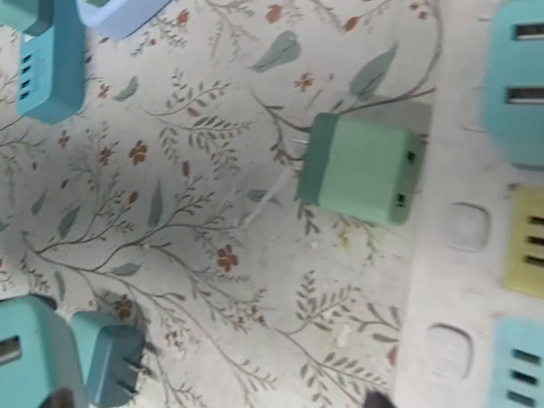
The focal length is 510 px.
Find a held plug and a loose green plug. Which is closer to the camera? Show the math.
Held plug: pixel (4, 388), depth ≈ 11.4 cm
Loose green plug: pixel (361, 167), depth ≈ 22.2 cm
Comparison: 11.4 < 22.2
Closer to the camera: held plug
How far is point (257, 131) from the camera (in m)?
0.294
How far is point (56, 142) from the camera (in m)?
0.422
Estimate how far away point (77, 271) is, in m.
0.369
